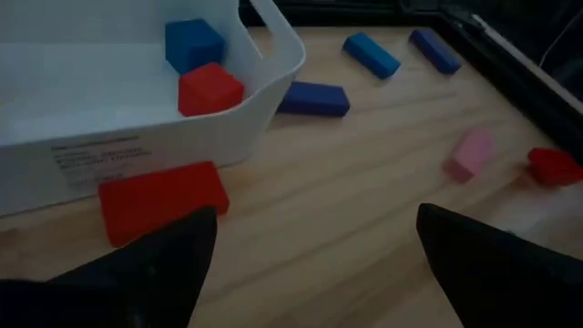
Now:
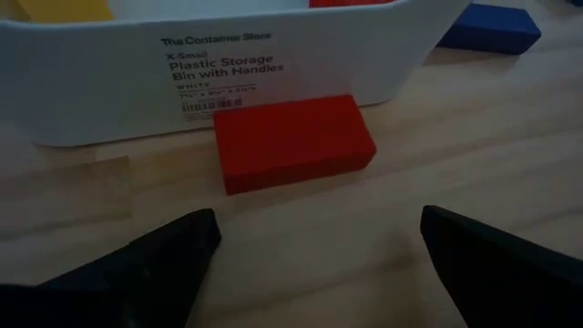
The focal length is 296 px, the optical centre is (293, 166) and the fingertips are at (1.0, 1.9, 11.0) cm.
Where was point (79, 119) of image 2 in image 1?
out of view
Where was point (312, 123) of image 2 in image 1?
[180, 185]
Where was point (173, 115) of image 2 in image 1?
[63, 190]
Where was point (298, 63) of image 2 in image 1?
[163, 148]
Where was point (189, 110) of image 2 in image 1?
[76, 185]
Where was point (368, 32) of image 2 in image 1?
[210, 128]
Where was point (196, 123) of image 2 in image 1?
[83, 193]
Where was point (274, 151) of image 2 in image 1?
[149, 210]
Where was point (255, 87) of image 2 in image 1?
[131, 164]
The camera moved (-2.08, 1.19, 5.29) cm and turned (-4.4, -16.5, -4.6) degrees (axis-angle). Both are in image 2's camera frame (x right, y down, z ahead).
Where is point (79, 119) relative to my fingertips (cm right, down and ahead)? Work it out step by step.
In image 1: out of view, so can't triangulate
Depth by eye ~ 10.2 cm
Right of the camera = (x - centre x) * depth / focal length = (79 - 293) * 10.2 / 296 = -7.4 cm
Down from the camera = (y - centre y) * depth / focal length = (119 - 166) * 10.2 / 296 = -1.6 cm
Offset = (right, down, depth) - fingertips = (-7.4, -1.6, 10.2) - (1.0, 1.9, 11.0) = (-8.4, -3.5, -0.8) cm
If I closed now, would that point be between the fingertips? no
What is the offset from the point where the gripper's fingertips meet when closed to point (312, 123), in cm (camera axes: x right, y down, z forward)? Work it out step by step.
In image 1: (180, 185)
Lens distortion: small
With the camera's turn undone = (180, 185) rotated by (4.4, 16.5, 4.6) degrees = (270, 156)
Parallax in x = 270 - 312 = -42 px
Pixels from centre = 270 - 293 = -23 px
Depth = (focal length * move right - pixels from centre * move ahead) / parallax = (296 * (-2.08) - (-23) * 5.29) / (-42) = (-615.68 - (-121.67)) / (-42) = -494.01 / (-42) = 11.8 cm
Right of the camera = (x - centre x) * depth / focal length = (312 - 293) * 11.8 / 296 = 0.8 cm
Down from the camera = (y - centre y) * depth / focal length = (123 - 166) * 11.8 / 296 = -1.7 cm
Offset = (right, down, depth) - fingertips = (0.8, -1.7, 11.8) - (1.0, 1.9, 11.0) = (-0.2, -3.6, 0.8) cm
If I closed now, would that point be between the fingertips? no
